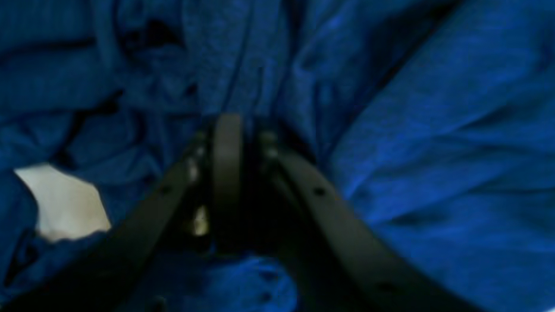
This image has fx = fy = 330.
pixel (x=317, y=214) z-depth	7.3 centimetres
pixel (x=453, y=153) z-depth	14.1 centimetres
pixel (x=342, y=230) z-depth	6.9 centimetres
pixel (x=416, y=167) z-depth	14.1 centimetres
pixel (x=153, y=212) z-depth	7.2 centimetres
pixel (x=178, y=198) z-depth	7.7 centimetres
